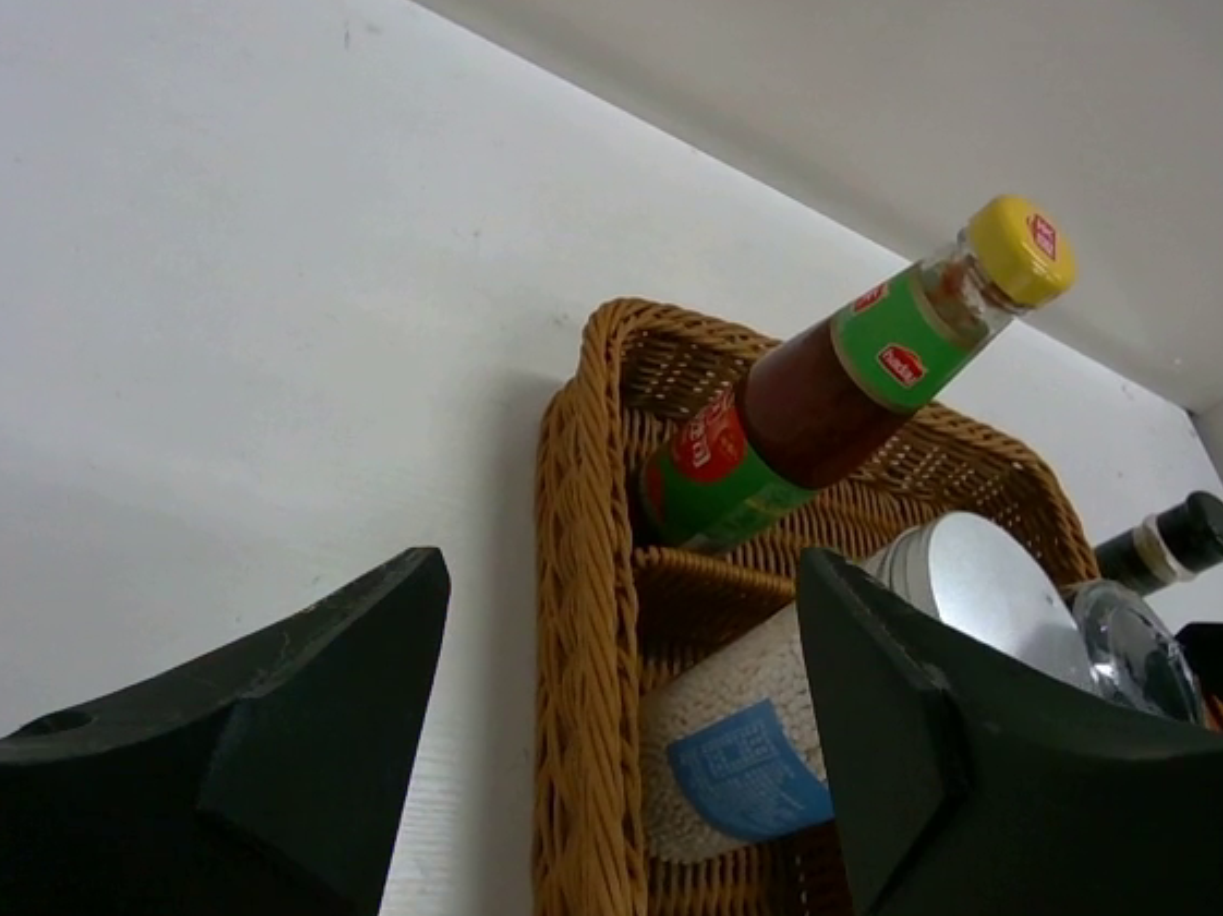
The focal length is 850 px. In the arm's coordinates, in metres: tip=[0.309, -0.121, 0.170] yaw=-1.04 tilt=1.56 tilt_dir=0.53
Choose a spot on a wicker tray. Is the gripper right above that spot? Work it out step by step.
Wicker tray: at (764, 912)
Spot straight below the gripper: (353, 808)
Offset right in the image ≈ 0.146 m
Offset up in the image ≈ -0.015 m
Image right, in the arm's axes = (cos(yaw), sin(yaw)) = (cos(-1.04), sin(-1.04)) = (0.506, -0.862)
Image up, in the arm's axes = (-sin(yaw), cos(yaw)) = (0.862, 0.506)
Move = offset right · image right + offset up · image up = 0.146 · (0.506, -0.862) + (-0.015) · (0.862, 0.506) = (0.061, -0.133) m
Goal = tip + move = (0.309, -0.121) + (0.061, -0.133) = (0.370, -0.254) m
Distance to move = √(0.061² + (-0.133)²) = 0.146 m
Lined up (within 0.02 m)? 0.146 ≥ 0.02, so no
